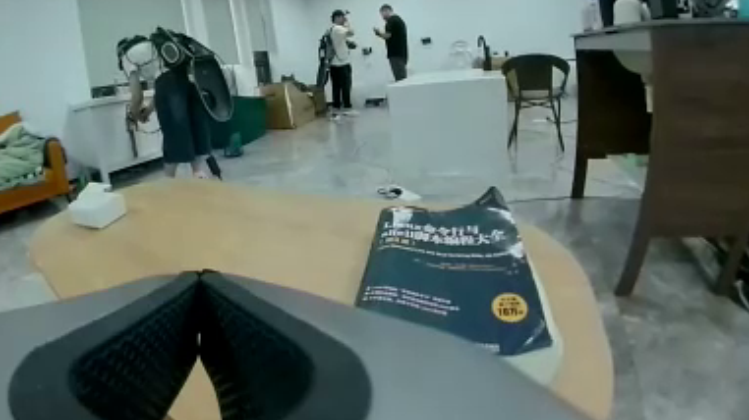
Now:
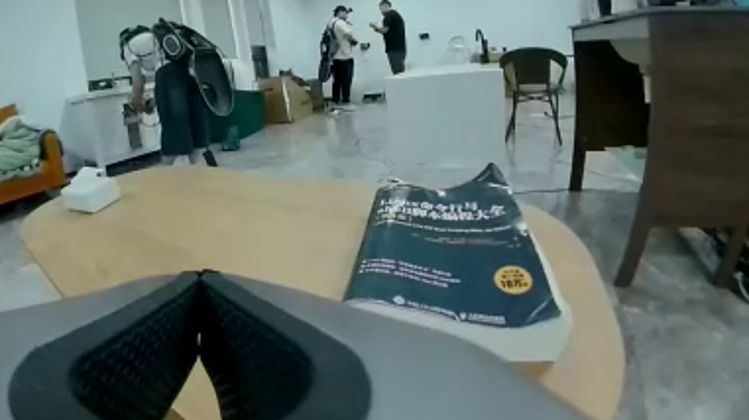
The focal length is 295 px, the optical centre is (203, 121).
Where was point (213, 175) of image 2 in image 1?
[218, 190]
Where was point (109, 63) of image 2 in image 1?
[111, 70]
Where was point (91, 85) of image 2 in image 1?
[94, 92]
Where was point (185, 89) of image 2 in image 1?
[185, 95]
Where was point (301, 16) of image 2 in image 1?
[303, 21]
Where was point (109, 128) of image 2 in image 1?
[111, 135]
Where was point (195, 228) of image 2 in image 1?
[202, 246]
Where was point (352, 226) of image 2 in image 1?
[357, 245]
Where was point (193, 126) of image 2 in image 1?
[194, 133]
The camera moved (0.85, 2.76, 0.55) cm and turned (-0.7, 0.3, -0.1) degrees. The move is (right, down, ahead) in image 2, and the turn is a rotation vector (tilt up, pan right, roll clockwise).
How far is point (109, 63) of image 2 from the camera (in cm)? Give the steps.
Same point in image 1: (111, 70)
Lens distortion: small
With the camera's turn undone = (111, 70) rotated by (0.7, -0.3, 0.1) degrees = (109, 66)
Parallax in y = 66 - 63 = 3 px, too small to triangulate
Depth by eye ~ 308.1 cm
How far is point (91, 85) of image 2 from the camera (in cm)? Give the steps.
Same point in image 1: (94, 92)
Lens distortion: small
With the camera's turn undone = (94, 92) rotated by (0.7, -0.3, 0.1) degrees = (92, 88)
Parallax in y = 88 - 85 = 3 px, too small to triangulate
Depth by eye ~ 295.3 cm
